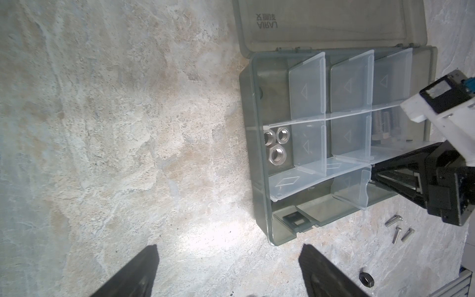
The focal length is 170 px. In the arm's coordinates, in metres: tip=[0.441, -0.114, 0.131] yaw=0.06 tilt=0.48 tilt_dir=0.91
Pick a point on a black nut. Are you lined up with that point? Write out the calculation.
Black nut: pixel (367, 280)
Going straight down, the gripper lands at: (196, 189)
Error right in the image: about 0.337 m
Error up in the image: about -0.210 m
Image right, in the arm's axes = (cos(yaw), sin(yaw)) = (cos(0.06), sin(0.06)) = (0.998, 0.060)
Image up, in the arm's axes = (-sin(yaw), cos(yaw)) = (-0.060, 0.998)
Move = error right * image right + error up * image up = 0.337 * (0.998, 0.060) + (-0.210) * (-0.060, 0.998) = (0.349, -0.189) m
Target = tip + move = (0.441, -0.114) + (0.349, -0.189) = (0.790, -0.303) m
Distance to move = sqrt(0.349^2 + (-0.189)^2) = 0.397 m
Lined up (within 0.02 m)? 0.397 >= 0.02, so no
